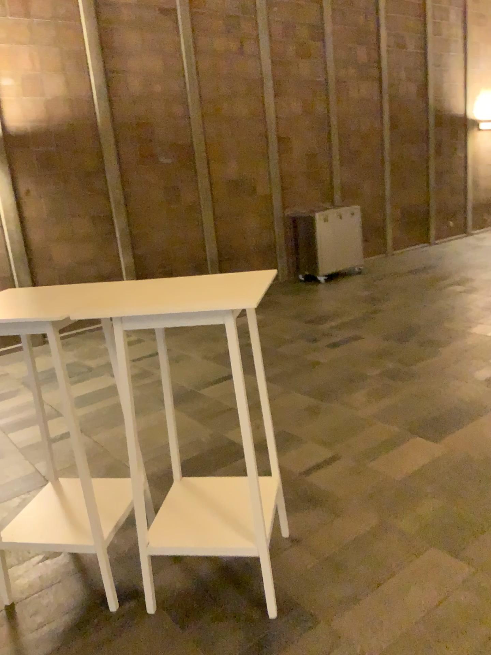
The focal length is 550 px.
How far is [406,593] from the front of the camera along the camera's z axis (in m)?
2.02

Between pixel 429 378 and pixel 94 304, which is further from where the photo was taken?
pixel 429 378

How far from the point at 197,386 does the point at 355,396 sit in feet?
4.13

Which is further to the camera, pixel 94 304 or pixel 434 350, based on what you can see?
pixel 434 350

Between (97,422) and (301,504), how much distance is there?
5.54 feet

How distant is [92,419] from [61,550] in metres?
1.58

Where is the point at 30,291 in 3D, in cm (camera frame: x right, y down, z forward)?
(-84, -13, 213)

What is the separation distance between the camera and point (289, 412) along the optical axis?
12.1 feet

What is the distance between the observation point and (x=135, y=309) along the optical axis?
1.77 m

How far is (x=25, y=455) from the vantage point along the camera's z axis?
335 cm

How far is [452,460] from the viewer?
287cm

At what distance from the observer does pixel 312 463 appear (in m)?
3.00

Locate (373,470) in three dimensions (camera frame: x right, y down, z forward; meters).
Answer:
(0.66, 0.76, 2.86)

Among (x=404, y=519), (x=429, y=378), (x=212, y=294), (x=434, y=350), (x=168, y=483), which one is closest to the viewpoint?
(x=212, y=294)

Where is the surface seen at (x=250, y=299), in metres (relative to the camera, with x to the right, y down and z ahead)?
(0.01, -0.09, 1.83)

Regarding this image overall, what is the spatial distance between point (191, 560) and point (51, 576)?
0.60 m

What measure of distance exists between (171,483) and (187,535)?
70 cm

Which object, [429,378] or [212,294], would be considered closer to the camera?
[212,294]

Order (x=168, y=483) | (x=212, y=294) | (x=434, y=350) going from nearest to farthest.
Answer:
(x=212, y=294) < (x=168, y=483) < (x=434, y=350)

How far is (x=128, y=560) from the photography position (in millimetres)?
2279

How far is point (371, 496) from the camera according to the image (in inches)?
104

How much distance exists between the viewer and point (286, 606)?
202 centimetres

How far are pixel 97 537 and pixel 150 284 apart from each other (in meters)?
0.97
